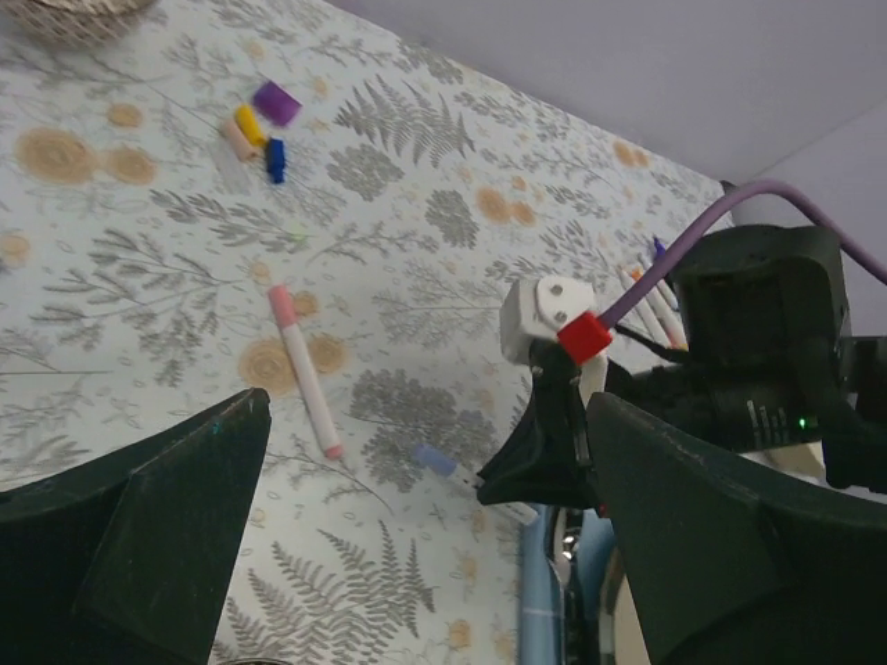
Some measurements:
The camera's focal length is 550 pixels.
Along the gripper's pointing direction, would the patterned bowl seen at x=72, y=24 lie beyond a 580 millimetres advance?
no
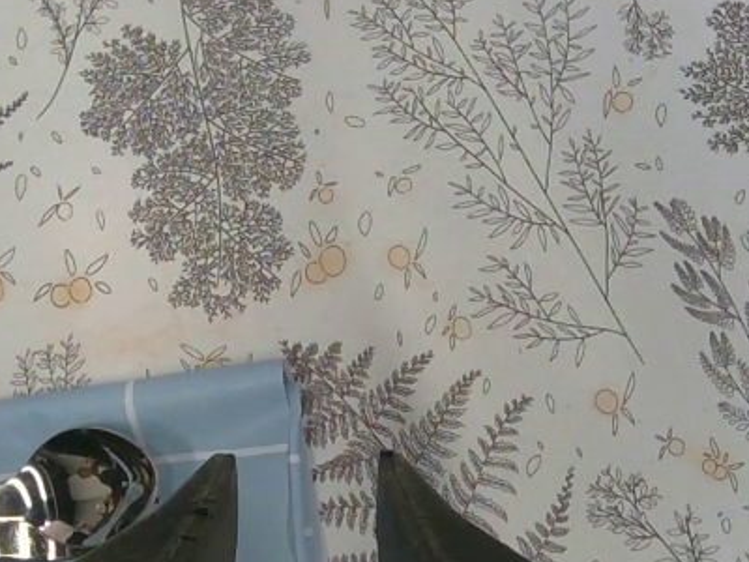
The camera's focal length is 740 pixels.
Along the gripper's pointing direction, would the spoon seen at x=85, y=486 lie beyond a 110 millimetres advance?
no
